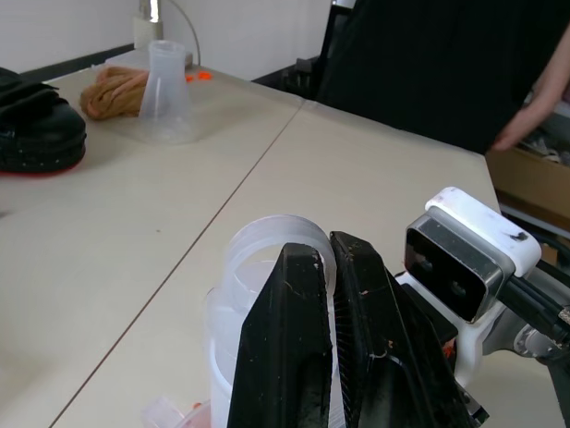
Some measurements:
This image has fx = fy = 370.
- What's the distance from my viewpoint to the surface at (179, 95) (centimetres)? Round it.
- Its depth is about 52 cm.
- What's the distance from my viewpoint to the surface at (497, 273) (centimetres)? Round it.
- The surface at (497, 273) sits about 13 cm away.
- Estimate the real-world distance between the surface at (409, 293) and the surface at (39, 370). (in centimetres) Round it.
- 26 cm
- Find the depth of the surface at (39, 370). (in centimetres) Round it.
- The depth is 26 cm.
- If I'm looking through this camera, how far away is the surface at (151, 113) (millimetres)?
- The camera is 509 mm from the surface at (151, 113).
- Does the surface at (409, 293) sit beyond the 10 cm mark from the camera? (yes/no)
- Yes
